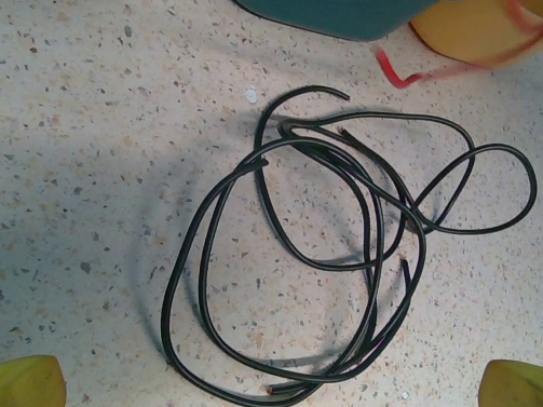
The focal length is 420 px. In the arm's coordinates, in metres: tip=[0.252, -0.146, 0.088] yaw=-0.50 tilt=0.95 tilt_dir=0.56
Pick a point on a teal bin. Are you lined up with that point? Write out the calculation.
Teal bin: at (349, 3)
Going straight down, the gripper lands at: (153, 373)
Offset right in the image ≈ 0.070 m
Offset up in the image ≈ 0.180 m
Image right, in the arm's axes = (cos(yaw), sin(yaw)) = (cos(-0.50), sin(-0.50)) = (0.878, -0.479)
Image up, in the arm's axes = (-sin(yaw), cos(yaw)) = (0.479, 0.878)
Move = offset right × image right + offset up × image up = 0.070 × (0.878, -0.479) + 0.180 × (0.479, 0.878) = (0.148, 0.125) m
Goal = tip + move = (0.252, -0.146) + (0.148, 0.125) = (0.400, -0.021) m
Distance to move = √(0.148² + 0.125²) = 0.194 m
Lined up (within 0.02 m)? 0.194 ≥ 0.02, so no
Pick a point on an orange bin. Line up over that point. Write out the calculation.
Orange bin: at (472, 28)
Going straight down, the gripper lands at: (153, 373)
Offset right in the image ≈ 0.185 m
Offset up in the image ≈ 0.222 m
Image right, in the arm's axes = (cos(yaw), sin(yaw)) = (cos(-0.50), sin(-0.50)) = (0.878, -0.479)
Image up, in the arm's axes = (-sin(yaw), cos(yaw)) = (0.479, 0.878)
Move = offset right × image right + offset up × image up = 0.185 × (0.878, -0.479) + 0.222 × (0.479, 0.878) = (0.269, 0.106) m
Goal = tip + move = (0.252, -0.146) + (0.269, 0.106) = (0.521, -0.040) m
Distance to move = √(0.269² + 0.106²) = 0.289 m
Already lined up (within 0.02 m)? 0.289 ≥ 0.02, so no
